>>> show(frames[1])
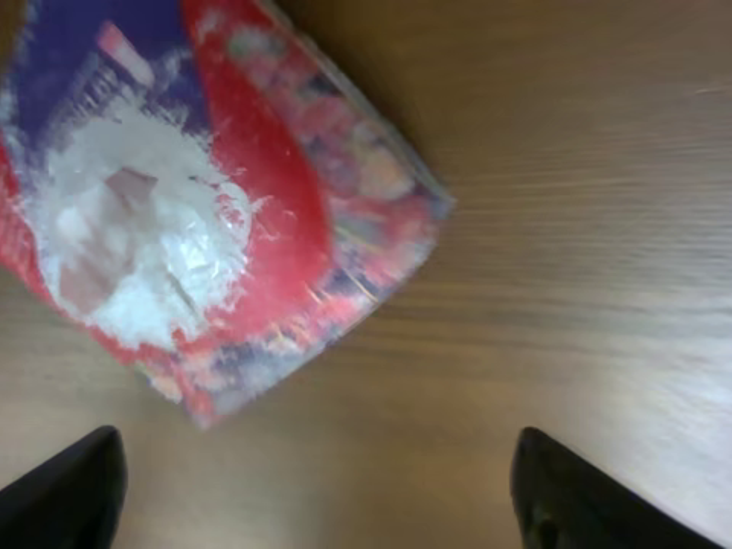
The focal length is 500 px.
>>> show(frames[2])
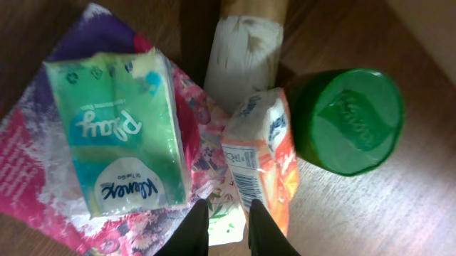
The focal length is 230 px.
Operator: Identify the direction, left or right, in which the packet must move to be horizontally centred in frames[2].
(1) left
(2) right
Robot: (2) right
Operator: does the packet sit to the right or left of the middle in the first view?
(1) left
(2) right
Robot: (1) left
